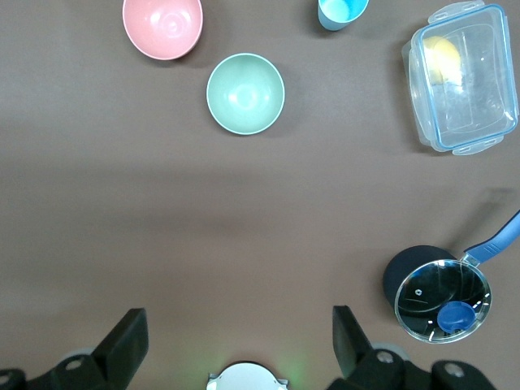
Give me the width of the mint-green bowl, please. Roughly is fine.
My estimate is 5 inches.

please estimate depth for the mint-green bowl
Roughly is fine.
23 inches, roughly.

